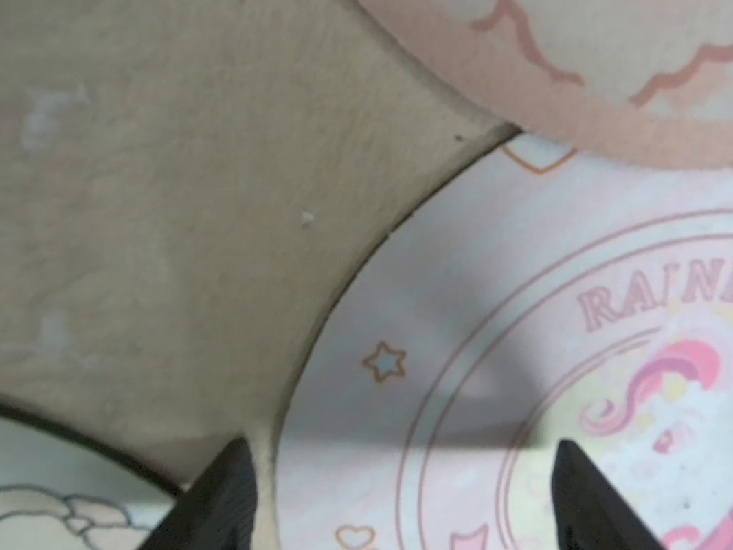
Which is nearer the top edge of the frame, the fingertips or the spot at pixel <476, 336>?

The spot at pixel <476, 336>

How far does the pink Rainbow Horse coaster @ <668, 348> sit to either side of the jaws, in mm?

Right 53 mm

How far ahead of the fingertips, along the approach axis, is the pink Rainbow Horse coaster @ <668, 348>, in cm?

1.4 cm

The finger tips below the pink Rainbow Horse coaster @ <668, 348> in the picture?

Yes

